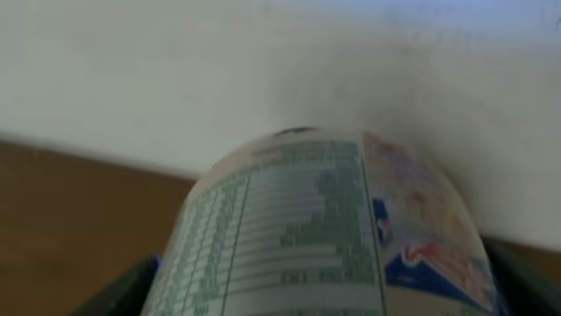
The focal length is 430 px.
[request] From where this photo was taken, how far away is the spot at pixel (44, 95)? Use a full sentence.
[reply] The photo places the spot at pixel (44, 95) at a depth of 24 centimeters.
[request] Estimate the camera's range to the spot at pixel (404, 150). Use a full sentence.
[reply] The spot at pixel (404, 150) is at a depth of 9 centimeters.
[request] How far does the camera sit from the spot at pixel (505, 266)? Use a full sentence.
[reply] Judging by eye, the spot at pixel (505, 266) is 8 centimeters from the camera.
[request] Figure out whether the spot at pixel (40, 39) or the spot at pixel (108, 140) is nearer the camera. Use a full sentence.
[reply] Depth-wise, of the spot at pixel (108, 140) and the spot at pixel (40, 39), the nearer is the spot at pixel (40, 39).
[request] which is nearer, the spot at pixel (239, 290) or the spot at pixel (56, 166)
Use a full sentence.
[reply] Depth-wise, of the spot at pixel (239, 290) and the spot at pixel (56, 166), the nearer is the spot at pixel (239, 290).
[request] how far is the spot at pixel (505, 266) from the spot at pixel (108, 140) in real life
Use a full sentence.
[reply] The direct distance between the spot at pixel (108, 140) and the spot at pixel (505, 266) works out to 22 centimeters.
